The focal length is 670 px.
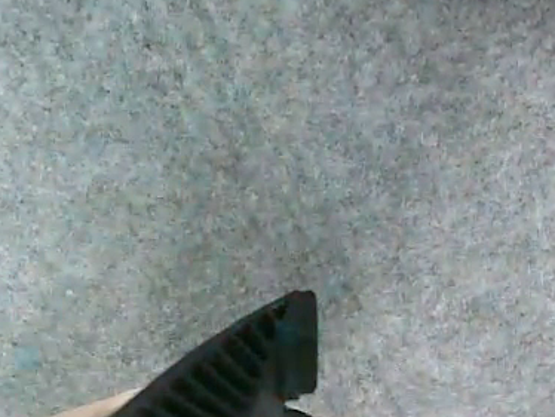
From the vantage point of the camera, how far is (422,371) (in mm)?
242

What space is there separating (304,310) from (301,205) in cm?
10.3

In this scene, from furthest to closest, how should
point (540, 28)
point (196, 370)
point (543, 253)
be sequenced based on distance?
point (543, 253)
point (540, 28)
point (196, 370)

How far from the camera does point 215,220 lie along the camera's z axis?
0.231 metres

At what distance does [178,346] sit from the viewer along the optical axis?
0.247 meters

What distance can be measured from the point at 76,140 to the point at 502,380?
0.170 metres

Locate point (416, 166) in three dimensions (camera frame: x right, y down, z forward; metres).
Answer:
(0.046, -0.014, 0.218)

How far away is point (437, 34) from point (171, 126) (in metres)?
0.090

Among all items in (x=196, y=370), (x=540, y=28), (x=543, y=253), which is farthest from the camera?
(x=543, y=253)

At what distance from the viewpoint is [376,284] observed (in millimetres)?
233

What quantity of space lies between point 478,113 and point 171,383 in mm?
146

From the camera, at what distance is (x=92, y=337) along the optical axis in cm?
25.0

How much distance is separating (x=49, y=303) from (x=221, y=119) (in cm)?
9.1

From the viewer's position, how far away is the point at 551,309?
0.754ft

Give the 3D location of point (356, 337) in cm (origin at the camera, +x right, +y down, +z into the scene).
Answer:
(2.9, 4.7, 24.2)

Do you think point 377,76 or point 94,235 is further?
point 94,235

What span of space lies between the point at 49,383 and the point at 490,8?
0.667ft

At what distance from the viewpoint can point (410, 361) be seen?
24.1cm

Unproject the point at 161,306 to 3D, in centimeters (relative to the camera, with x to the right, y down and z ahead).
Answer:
(-4.0, 3.4, 24.2)

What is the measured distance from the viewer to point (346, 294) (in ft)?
0.774

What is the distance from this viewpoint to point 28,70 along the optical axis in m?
0.220

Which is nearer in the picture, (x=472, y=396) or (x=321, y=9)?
(x=321, y=9)

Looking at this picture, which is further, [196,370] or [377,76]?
[377,76]
